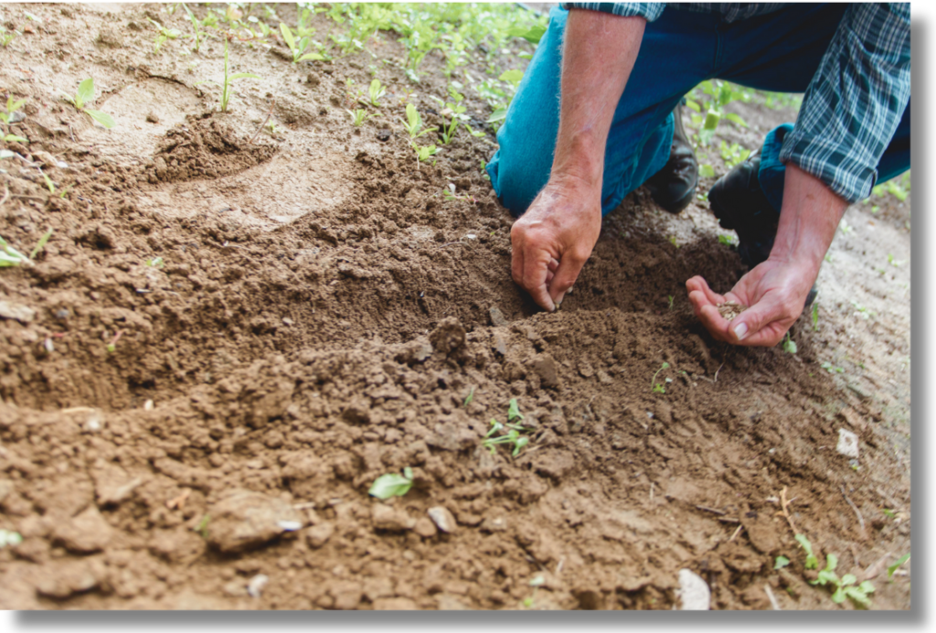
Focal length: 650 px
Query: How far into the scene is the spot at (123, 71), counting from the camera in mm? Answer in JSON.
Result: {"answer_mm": 953}
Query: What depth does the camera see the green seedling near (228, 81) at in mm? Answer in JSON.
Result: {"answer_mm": 1008}
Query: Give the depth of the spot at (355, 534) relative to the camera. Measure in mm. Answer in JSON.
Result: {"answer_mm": 596}
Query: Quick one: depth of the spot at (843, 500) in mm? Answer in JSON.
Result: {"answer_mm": 775}
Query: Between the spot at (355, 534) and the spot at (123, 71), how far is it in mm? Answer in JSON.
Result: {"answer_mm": 779}
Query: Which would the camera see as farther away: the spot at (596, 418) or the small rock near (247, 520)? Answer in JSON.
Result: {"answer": "spot at (596, 418)"}
